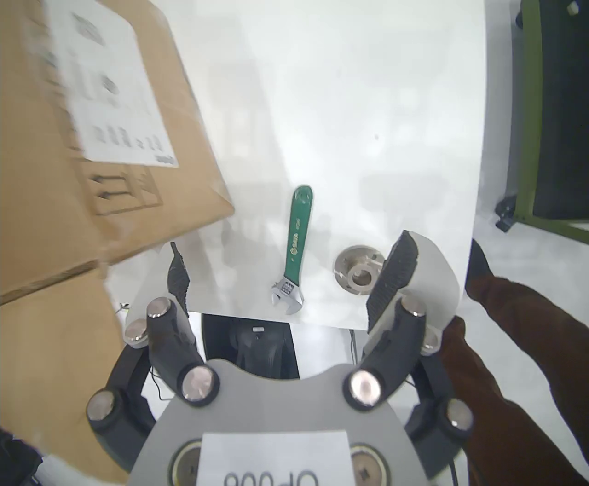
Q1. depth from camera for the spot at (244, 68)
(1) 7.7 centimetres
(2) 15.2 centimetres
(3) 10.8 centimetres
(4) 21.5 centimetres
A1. (4)

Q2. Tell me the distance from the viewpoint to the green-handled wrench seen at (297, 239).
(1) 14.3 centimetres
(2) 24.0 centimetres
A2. (2)

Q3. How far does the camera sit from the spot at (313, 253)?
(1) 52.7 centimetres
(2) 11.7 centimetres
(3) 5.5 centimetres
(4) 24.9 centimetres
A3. (4)

